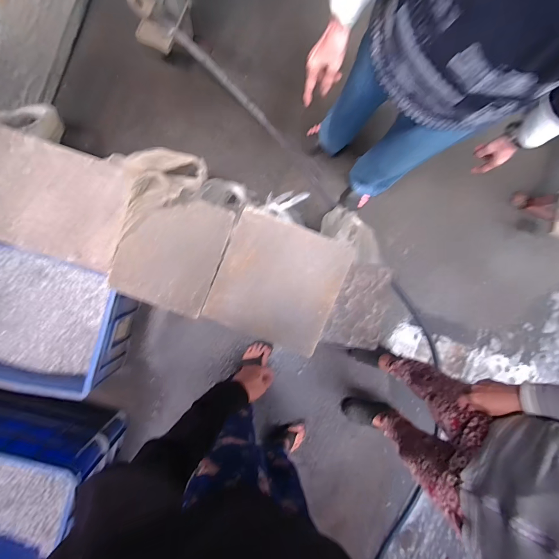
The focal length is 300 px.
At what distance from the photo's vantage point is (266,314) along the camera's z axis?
92.5 centimetres

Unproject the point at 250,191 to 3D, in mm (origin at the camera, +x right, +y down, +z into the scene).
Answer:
(-121, -369, 1253)

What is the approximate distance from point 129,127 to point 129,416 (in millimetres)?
1180

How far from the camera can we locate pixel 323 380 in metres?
1.336

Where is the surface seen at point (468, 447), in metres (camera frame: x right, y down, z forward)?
(0.402, 0.356, 0.633)

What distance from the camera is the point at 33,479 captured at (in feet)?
3.622

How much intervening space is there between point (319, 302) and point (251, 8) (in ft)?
4.596

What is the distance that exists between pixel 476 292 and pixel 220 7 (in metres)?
1.789

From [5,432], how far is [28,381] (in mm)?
205

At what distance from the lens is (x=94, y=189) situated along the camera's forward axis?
88.8cm

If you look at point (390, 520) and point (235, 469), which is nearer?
point (235, 469)

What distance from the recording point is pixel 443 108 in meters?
0.544

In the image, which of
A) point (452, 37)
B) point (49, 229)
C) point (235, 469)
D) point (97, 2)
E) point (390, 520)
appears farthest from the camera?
point (390, 520)

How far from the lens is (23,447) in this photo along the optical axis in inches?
40.89

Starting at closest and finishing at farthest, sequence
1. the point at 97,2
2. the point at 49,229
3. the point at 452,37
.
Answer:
the point at 452,37
the point at 49,229
the point at 97,2

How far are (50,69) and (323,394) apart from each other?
5.701ft

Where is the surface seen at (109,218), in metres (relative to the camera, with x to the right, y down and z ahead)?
(-0.520, -0.187, 0.911)

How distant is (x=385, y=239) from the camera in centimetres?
135.2

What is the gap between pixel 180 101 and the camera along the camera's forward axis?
1.231m

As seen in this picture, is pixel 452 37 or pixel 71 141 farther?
pixel 71 141

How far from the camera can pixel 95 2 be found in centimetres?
115.6

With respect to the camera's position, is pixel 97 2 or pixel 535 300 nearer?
pixel 97 2

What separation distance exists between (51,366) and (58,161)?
70.3 cm
